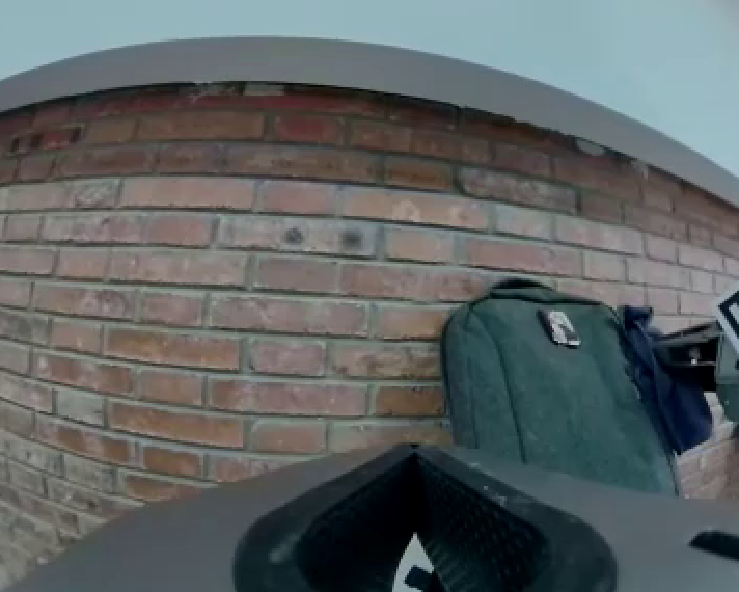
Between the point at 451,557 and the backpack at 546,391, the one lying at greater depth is the backpack at 546,391.
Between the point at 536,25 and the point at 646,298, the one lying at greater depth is the point at 646,298.
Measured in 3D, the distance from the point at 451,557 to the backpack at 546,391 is 25.1 cm.
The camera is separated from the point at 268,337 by 43.6 cm.
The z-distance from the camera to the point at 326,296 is 44.6 cm.
